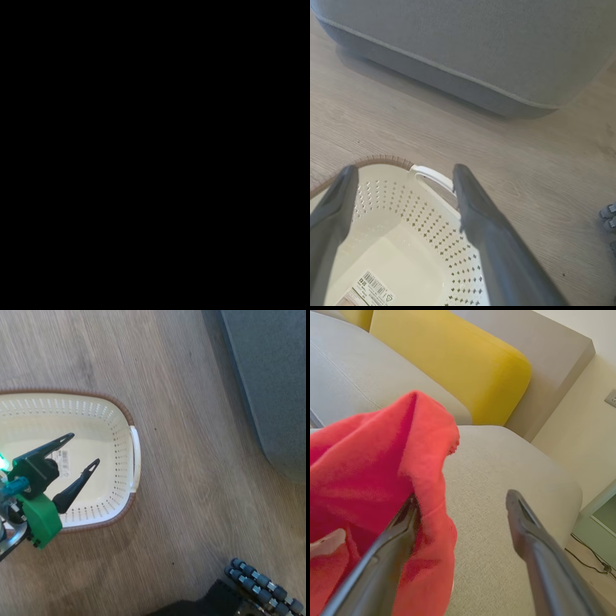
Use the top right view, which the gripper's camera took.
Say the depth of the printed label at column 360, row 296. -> 0.334 m
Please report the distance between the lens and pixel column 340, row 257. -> 0.348 m
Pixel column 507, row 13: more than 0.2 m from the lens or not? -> yes
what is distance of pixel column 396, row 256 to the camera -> 0.375 m
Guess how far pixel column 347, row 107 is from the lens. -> 0.495 m
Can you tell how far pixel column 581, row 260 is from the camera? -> 0.485 m
